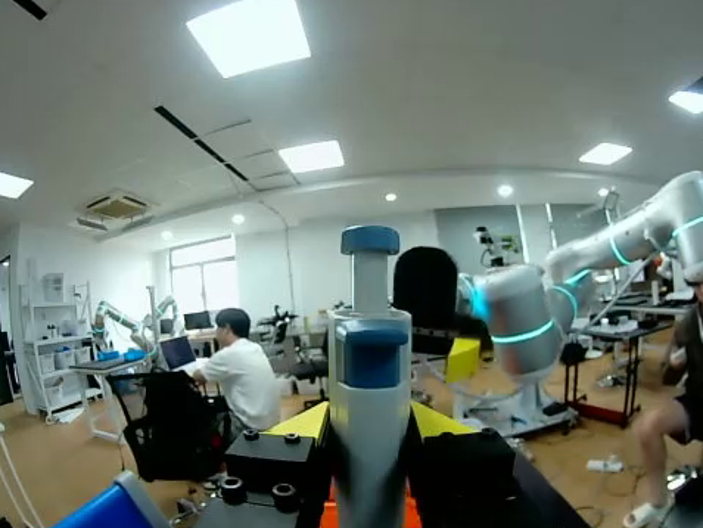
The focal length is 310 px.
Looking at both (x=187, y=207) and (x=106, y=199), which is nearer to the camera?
(x=106, y=199)

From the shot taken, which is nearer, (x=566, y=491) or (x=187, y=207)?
(x=566, y=491)

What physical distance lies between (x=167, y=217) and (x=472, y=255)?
16.712ft

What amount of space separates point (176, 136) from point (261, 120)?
0.765 metres

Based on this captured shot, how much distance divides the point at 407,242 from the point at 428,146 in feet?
7.942

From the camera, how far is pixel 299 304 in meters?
5.374

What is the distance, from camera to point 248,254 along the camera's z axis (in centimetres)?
559.6

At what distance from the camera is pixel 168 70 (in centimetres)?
144.0

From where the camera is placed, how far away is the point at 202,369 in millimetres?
1673

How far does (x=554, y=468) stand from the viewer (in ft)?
4.191

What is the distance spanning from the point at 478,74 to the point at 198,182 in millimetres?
3074

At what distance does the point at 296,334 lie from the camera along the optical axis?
4.179 metres

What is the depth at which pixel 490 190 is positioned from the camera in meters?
4.558

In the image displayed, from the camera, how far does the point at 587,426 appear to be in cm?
159.5

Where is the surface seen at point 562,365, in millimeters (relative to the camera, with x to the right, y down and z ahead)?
(2646, 1230, 3138)

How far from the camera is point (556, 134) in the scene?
2707mm

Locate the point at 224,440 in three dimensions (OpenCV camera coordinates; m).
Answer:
(-0.659, 0.878, 1.314)

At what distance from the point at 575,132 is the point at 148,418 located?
4270 millimetres

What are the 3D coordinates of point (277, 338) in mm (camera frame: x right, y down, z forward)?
(-593, 589, 2409)

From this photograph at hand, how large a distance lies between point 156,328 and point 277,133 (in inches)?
85.45

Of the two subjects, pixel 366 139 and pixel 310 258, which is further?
pixel 310 258

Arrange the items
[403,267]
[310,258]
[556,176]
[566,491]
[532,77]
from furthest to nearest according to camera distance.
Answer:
[310,258], [556,176], [532,77], [566,491], [403,267]

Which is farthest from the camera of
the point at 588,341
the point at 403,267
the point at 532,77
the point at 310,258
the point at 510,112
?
the point at 310,258
